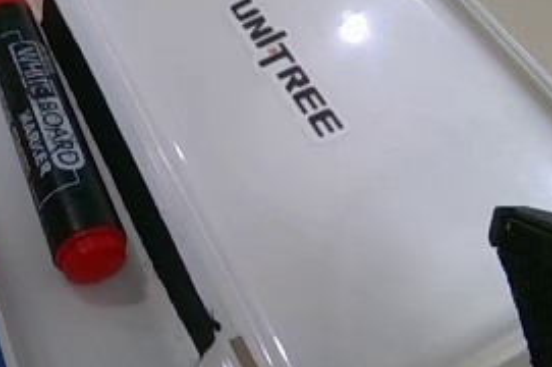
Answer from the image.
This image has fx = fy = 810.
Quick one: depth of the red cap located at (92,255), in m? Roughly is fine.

0.19 m

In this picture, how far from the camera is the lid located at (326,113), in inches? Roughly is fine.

7 in

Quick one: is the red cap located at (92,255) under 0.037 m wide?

yep

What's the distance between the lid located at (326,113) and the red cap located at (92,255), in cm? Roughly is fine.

7 cm

